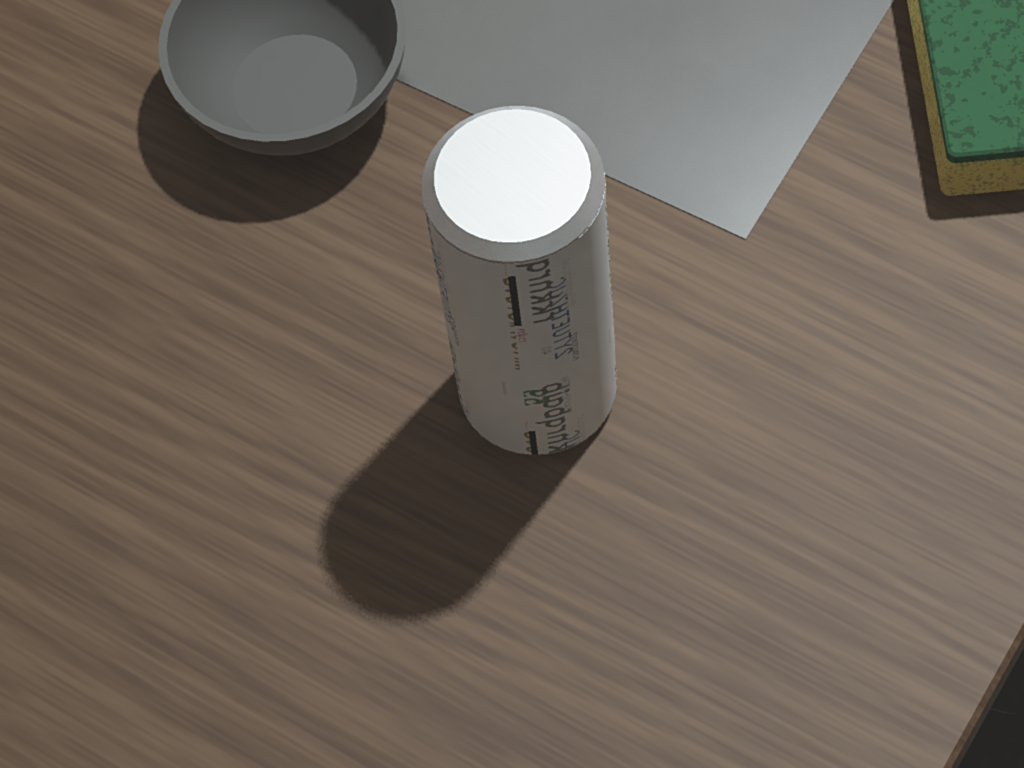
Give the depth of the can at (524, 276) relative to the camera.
27.0 inches
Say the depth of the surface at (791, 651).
29.8 inches
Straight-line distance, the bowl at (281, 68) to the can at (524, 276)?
8.6 inches
